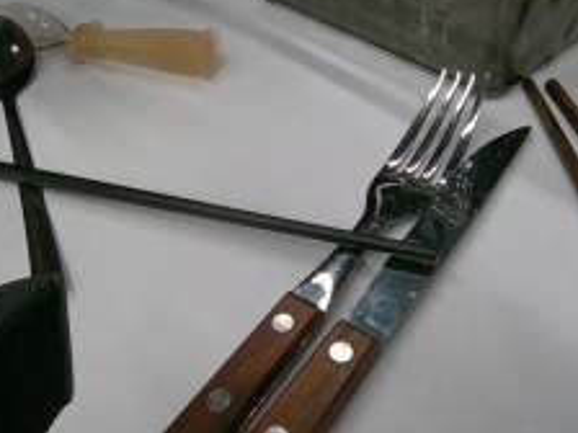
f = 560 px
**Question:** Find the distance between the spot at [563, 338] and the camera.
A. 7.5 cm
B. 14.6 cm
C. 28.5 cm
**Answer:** B

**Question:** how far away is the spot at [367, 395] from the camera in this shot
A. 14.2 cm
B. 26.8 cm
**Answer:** A

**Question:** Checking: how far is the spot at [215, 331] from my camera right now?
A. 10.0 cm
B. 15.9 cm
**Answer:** B

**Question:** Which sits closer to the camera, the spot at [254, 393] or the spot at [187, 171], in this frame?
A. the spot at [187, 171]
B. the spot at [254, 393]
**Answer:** B

